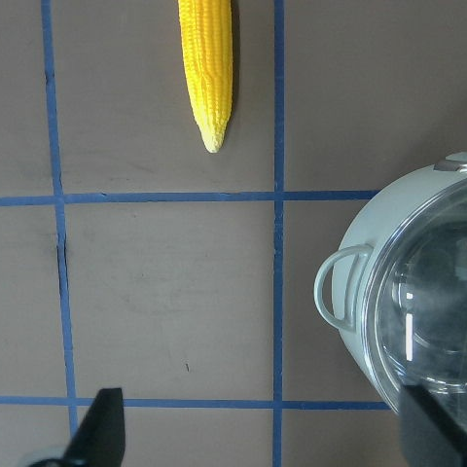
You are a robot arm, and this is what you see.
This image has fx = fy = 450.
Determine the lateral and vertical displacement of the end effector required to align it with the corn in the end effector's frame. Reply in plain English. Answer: You'd go 27 mm left and 187 mm up.
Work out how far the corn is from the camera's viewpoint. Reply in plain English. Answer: Roughly 430 mm.
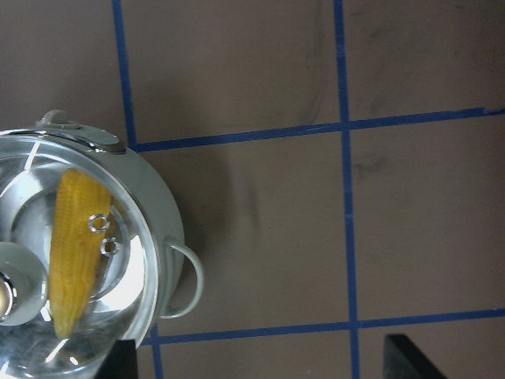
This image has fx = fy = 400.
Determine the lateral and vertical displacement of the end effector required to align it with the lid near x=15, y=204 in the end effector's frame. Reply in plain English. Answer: You'd go 237 mm left and 24 mm up.
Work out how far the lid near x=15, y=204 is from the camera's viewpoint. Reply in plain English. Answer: Roughly 428 mm.
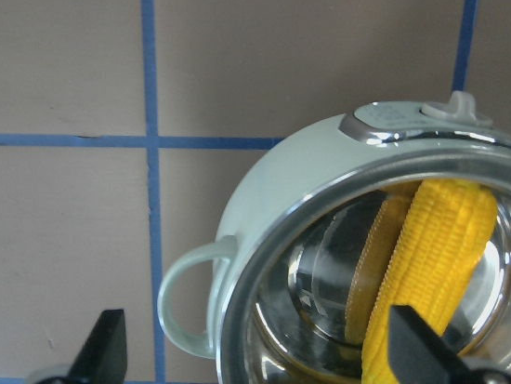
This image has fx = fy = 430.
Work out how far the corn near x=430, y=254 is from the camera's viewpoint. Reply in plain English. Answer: Roughly 264 mm.
